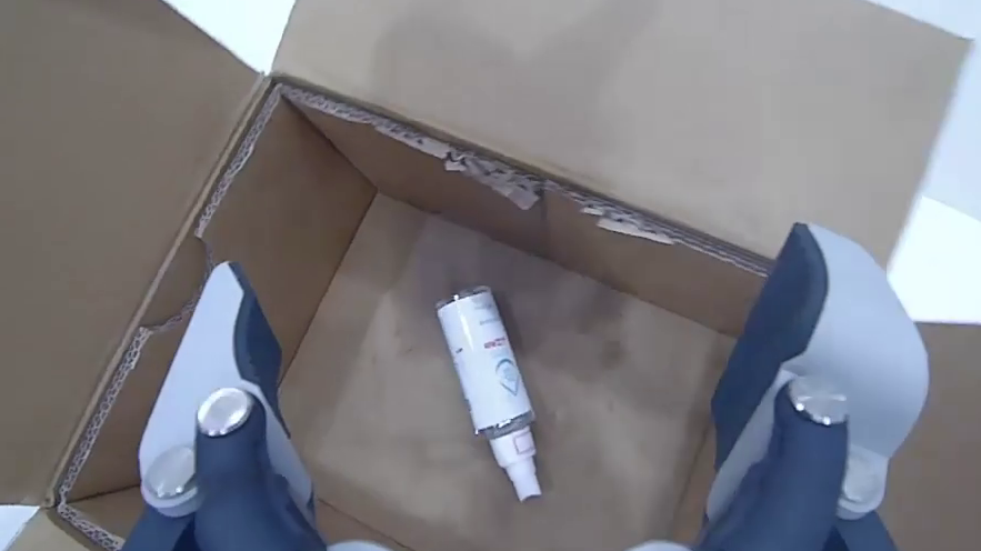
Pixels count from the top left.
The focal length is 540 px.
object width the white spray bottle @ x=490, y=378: 1.5 in
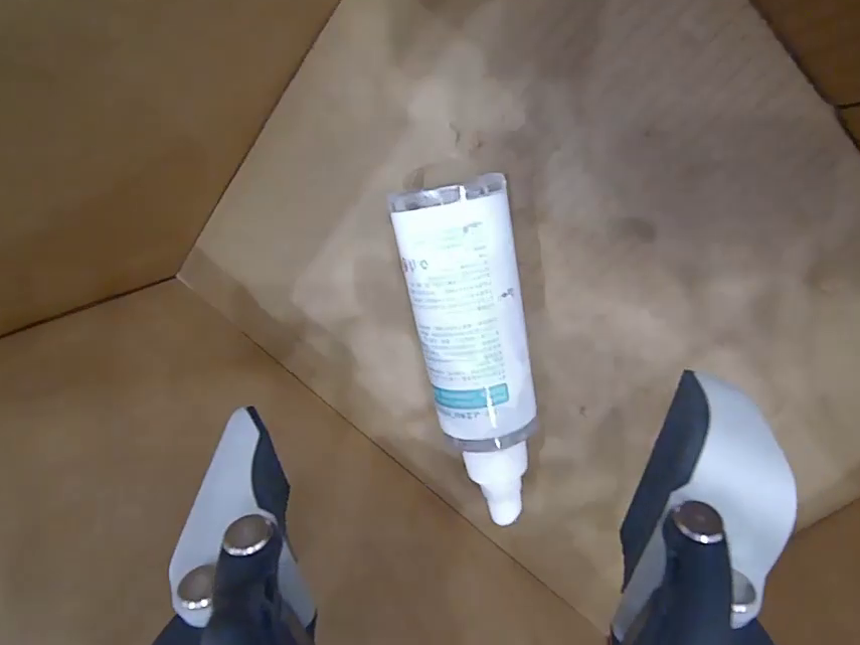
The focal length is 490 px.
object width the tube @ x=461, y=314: 1.5 in
